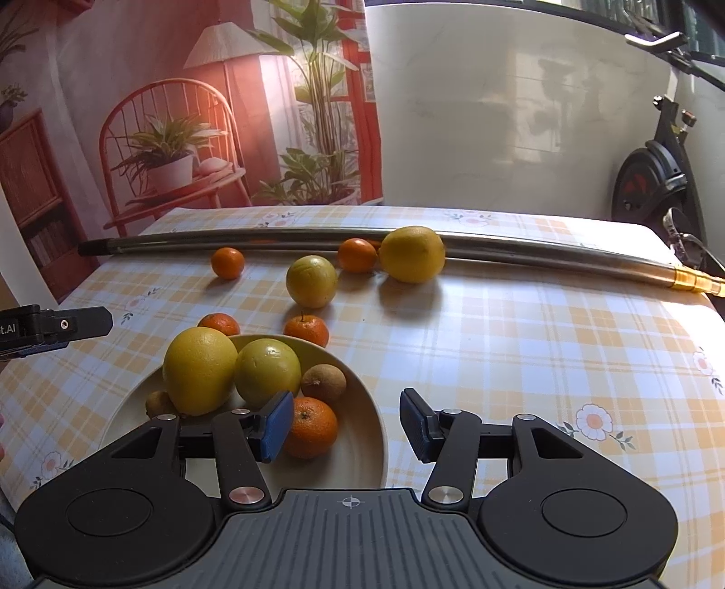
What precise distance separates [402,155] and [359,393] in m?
1.300

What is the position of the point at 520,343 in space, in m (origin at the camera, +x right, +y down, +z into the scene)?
(0.138, 0.021, 0.245)

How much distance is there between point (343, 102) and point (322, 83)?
0.320 feet

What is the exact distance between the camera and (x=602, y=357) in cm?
21.7

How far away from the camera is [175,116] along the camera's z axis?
72.8 cm

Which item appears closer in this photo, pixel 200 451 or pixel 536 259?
pixel 200 451

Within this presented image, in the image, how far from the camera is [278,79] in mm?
812

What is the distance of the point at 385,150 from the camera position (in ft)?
4.158

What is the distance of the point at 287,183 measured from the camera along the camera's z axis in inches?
40.41

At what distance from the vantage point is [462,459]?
0.069 m

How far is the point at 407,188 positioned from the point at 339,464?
136.4cm

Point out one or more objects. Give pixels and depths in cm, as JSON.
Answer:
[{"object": "counter", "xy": [521, 344], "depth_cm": 24.4}, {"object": "mandarin", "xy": [313, 428], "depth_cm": 17.9}, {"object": "plate", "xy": [363, 453], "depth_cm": 18.3}]

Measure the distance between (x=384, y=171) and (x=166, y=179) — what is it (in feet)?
2.876

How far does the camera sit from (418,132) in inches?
46.87

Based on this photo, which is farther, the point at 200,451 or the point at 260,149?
the point at 260,149

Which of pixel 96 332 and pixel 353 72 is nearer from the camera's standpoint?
pixel 96 332

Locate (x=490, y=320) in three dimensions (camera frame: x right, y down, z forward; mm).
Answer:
(121, 3, 270)

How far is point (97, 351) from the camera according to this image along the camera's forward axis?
30.0cm
